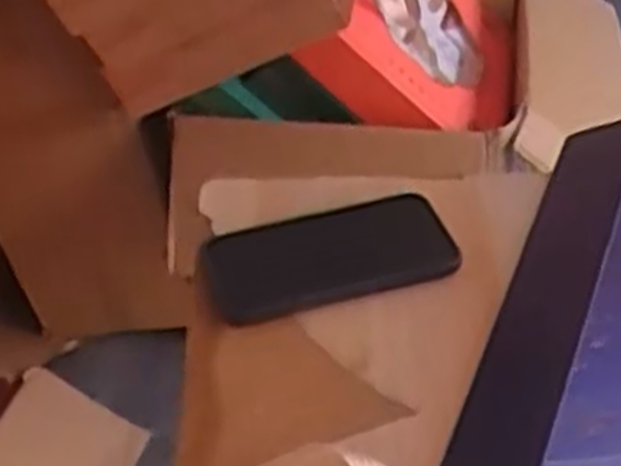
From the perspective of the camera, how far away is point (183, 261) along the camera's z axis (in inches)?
52.26

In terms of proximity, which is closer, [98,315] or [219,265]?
[219,265]

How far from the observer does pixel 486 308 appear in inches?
25.65

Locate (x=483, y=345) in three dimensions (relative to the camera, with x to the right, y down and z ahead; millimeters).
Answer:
(102, 66, 624)

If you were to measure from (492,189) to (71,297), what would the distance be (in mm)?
951

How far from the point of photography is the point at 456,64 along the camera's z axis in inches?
53.63

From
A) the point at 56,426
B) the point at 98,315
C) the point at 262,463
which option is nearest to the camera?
the point at 262,463

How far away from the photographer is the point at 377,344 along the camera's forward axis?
63.8 cm

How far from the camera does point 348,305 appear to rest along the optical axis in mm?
660

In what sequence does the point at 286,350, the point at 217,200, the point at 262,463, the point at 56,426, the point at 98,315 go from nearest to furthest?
the point at 262,463, the point at 286,350, the point at 217,200, the point at 56,426, the point at 98,315

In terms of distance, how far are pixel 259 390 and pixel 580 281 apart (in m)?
0.196

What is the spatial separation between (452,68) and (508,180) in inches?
26.30

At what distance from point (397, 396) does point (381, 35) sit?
704 millimetres

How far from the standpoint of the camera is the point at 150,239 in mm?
1441

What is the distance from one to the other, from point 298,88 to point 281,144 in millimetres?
96

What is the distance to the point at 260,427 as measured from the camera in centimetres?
58.5

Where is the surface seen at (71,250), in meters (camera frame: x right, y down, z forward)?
(-0.331, 0.025, 1.480)

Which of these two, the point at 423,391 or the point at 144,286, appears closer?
the point at 423,391

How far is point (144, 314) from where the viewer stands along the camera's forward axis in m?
1.529

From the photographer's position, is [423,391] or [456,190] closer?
[423,391]

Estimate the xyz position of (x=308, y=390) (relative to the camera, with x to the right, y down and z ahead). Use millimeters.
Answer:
(-1, 89, 604)

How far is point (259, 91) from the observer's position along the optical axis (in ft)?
4.361

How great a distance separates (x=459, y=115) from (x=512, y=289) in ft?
2.167
